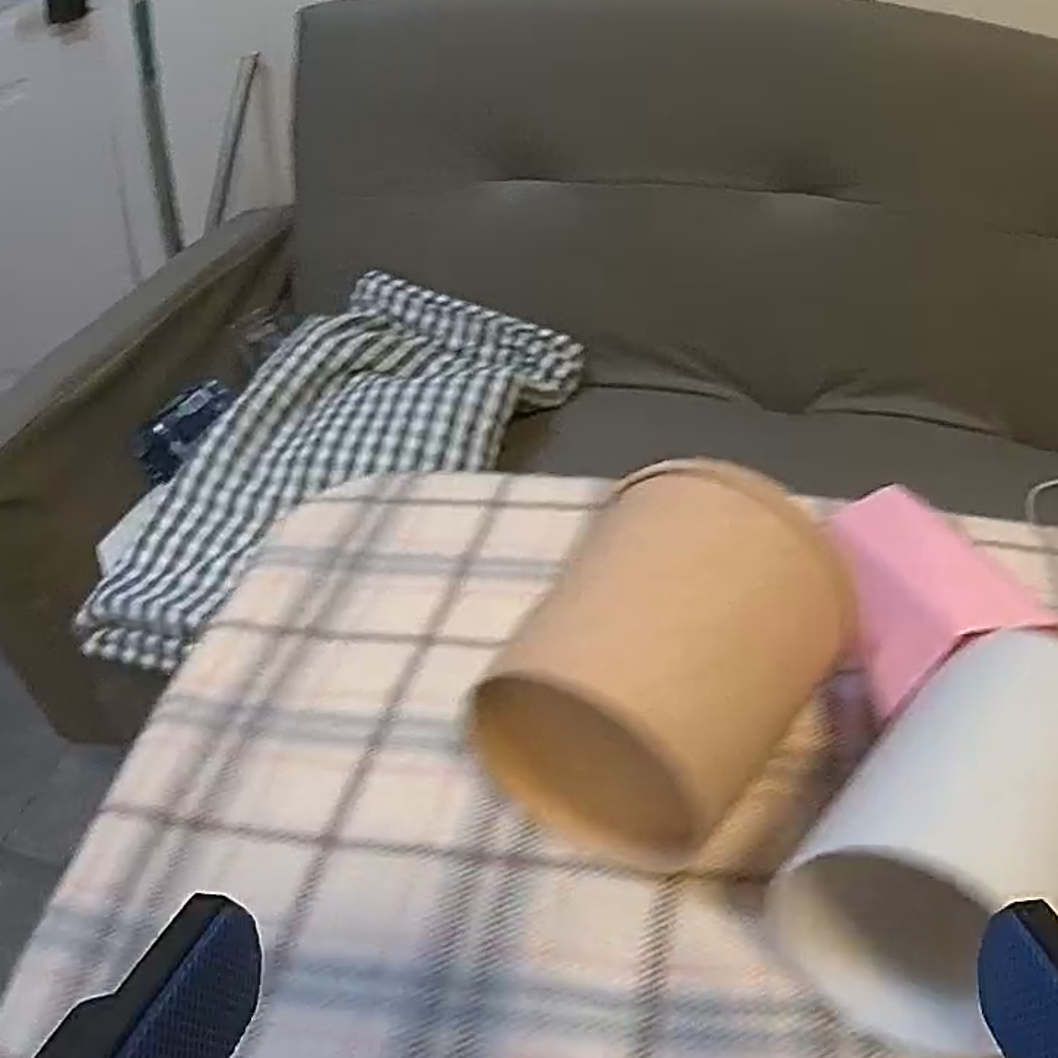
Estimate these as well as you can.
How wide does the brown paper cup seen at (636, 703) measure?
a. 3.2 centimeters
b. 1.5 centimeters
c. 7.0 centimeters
c

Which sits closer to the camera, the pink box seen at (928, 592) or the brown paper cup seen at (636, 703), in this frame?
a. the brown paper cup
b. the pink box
a

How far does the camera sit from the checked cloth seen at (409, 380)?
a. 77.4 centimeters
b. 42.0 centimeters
a

